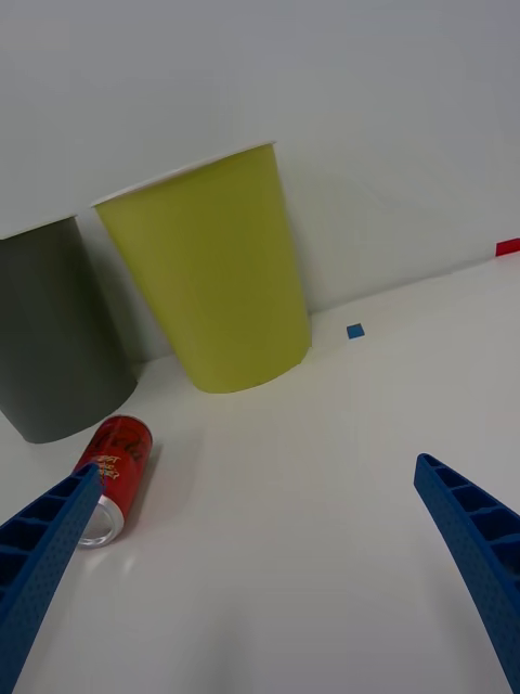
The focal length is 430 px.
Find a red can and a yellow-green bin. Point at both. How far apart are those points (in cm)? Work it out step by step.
Red can: pixel (114, 468), depth ~ 32.6 cm
Yellow-green bin: pixel (218, 281), depth ~ 41.5 cm
Gap across the image ~ 17.3 cm
Depth gap = 41.5 - 32.6 = 8.9 cm
Total distance = sqrt(gap across the image**2 + depth gap**2) = sqrt(17.3**2 + 8.9**2) = 19.5 cm
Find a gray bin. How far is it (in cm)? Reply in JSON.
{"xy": [55, 326], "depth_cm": 46.9}
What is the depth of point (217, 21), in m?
0.46
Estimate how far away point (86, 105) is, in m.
0.49
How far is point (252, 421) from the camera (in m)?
0.41
